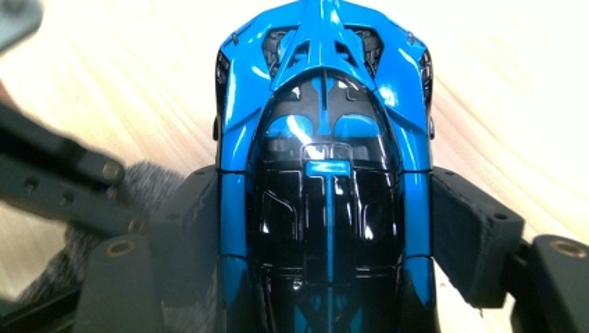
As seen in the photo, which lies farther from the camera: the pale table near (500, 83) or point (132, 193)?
The pale table near (500, 83)
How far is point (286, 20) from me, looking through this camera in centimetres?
8.5 centimetres
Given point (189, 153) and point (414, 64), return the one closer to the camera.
Point (414, 64)
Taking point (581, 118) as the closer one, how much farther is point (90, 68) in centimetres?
3.5 centimetres
